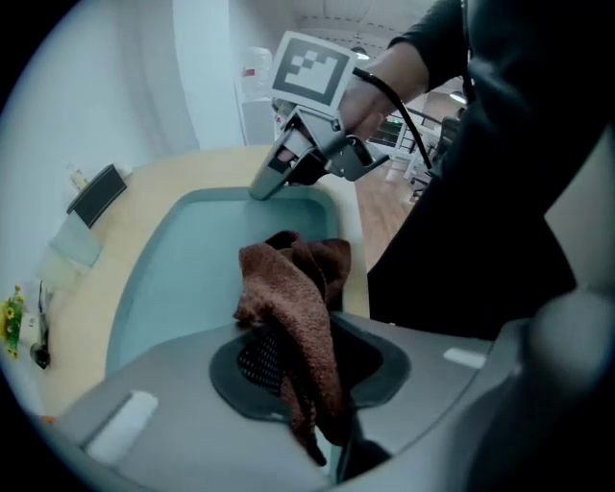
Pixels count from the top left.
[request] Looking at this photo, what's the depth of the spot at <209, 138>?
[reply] 27.3 in
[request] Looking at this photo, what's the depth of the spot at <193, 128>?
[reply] 21.5 in
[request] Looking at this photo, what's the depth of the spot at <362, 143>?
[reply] 5.3 in
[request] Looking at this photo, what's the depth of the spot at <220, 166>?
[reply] 10.7 in
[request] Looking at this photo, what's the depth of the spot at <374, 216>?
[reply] 50.4 in
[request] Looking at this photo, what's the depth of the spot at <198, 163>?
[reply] 11.5 in
